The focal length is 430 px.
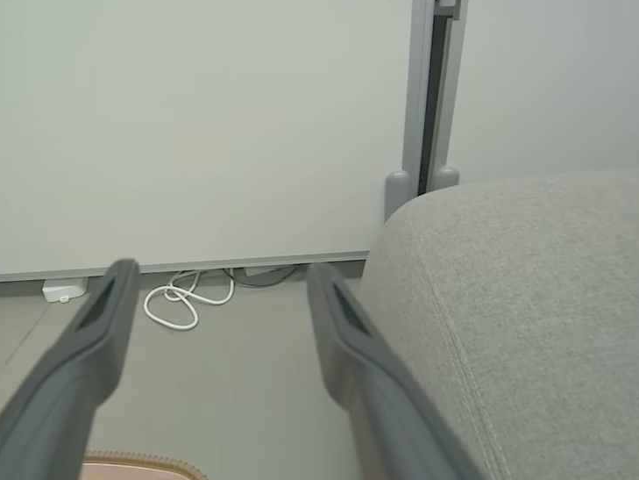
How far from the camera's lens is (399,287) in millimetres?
396

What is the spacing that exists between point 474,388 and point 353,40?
53.7 centimetres

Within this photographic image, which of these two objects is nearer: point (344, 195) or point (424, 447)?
point (424, 447)

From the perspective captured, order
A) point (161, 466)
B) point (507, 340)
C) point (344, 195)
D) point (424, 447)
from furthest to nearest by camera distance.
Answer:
point (344, 195) > point (161, 466) > point (507, 340) > point (424, 447)

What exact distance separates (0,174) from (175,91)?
15.04 inches

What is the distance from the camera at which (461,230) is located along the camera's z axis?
0.402m

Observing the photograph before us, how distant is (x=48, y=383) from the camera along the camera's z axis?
6.3cm

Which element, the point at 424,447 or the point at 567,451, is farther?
the point at 567,451

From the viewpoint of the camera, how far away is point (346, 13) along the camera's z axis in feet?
2.074

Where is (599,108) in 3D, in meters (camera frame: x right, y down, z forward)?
(0.414, -0.197, 0.734)

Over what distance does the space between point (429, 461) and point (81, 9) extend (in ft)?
2.424

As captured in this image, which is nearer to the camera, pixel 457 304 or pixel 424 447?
pixel 424 447

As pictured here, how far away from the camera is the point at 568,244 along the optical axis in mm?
354

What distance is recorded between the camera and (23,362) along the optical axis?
0.702 metres

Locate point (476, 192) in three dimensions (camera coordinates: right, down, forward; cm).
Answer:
(14.9, -4.6, 46.0)

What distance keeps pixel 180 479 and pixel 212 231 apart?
1.587 ft

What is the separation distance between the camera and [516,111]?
72.9 cm

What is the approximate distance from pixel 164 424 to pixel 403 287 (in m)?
0.448

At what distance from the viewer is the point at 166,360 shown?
722 mm

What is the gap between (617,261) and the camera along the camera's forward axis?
13.02 inches

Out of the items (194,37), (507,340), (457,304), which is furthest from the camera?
(194,37)

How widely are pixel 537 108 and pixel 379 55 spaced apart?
0.257 m

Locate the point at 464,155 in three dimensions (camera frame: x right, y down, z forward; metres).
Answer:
(0.229, -0.136, 0.765)
